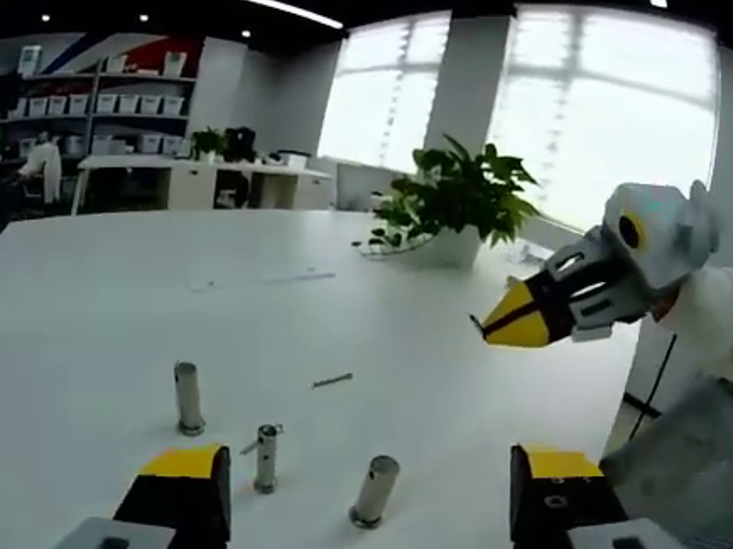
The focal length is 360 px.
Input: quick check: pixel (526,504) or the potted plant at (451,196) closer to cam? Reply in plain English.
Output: Weighing pixel (526,504) against the potted plant at (451,196) for camera distance, the nearer is pixel (526,504).
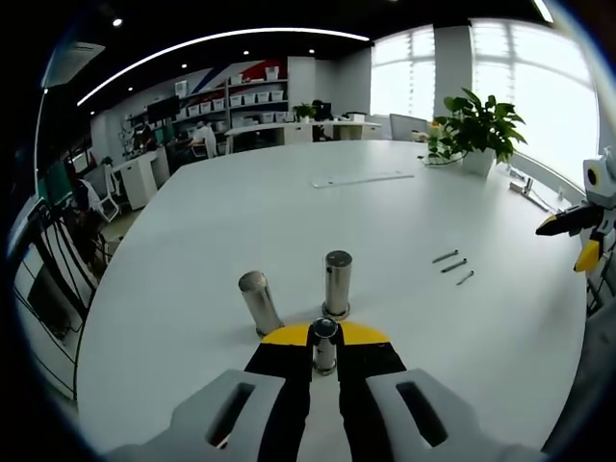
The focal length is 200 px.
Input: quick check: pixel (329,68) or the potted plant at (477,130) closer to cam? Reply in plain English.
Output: Weighing pixel (329,68) against the potted plant at (477,130) for camera distance, the nearer is the potted plant at (477,130).
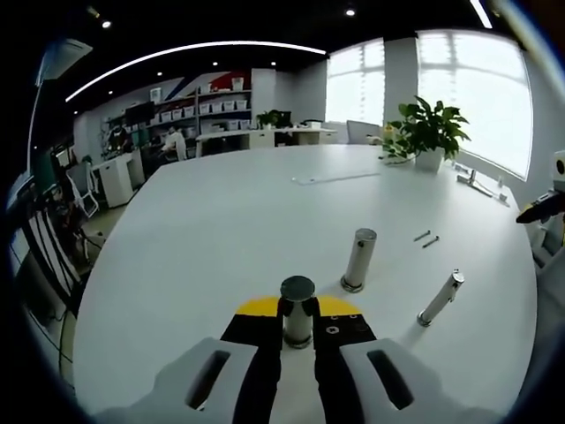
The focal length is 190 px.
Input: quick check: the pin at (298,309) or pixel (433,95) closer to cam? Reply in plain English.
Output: Weighing the pin at (298,309) against pixel (433,95) for camera distance, the nearer is the pin at (298,309).
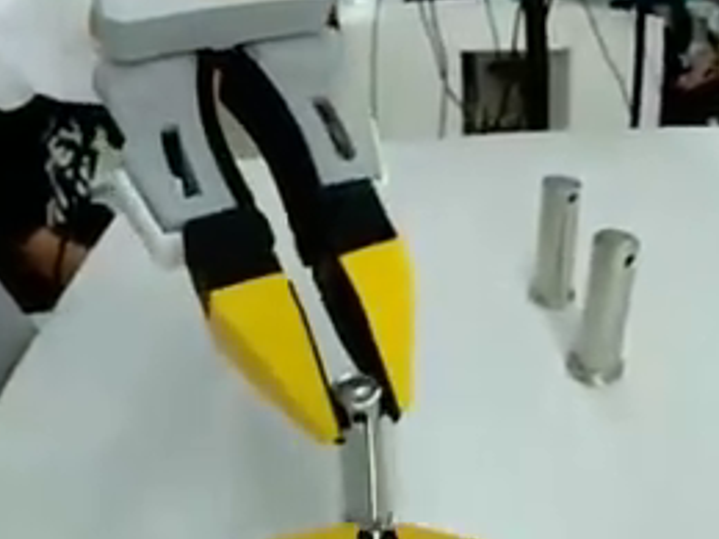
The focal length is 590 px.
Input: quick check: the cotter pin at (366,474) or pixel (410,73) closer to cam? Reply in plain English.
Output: Weighing the cotter pin at (366,474) against pixel (410,73) for camera distance, the nearer is the cotter pin at (366,474).
